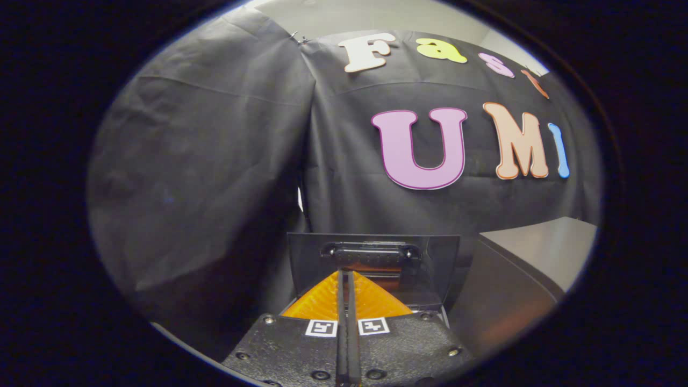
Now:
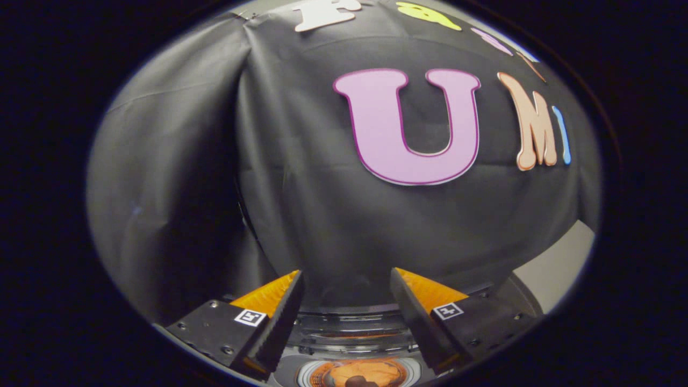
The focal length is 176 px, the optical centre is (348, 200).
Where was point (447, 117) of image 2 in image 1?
[442, 143]
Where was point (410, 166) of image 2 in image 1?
[417, 176]
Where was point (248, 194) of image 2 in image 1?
[309, 185]
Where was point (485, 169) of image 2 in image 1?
[473, 179]
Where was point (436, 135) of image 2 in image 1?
[434, 155]
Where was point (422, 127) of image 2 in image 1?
[425, 150]
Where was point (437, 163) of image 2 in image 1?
[435, 174]
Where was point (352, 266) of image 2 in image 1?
hidden
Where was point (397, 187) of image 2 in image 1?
[409, 190]
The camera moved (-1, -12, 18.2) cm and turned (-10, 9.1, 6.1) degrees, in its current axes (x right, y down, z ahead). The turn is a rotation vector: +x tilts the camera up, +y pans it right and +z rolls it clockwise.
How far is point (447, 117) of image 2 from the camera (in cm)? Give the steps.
Match in image 1: (442, 143)
Lens distortion: too large to triangulate
Depth ≈ 28.3 cm
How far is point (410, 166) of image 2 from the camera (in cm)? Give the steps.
Match in image 1: (417, 176)
Lens distortion: too large to triangulate
Depth ≈ 35.1 cm
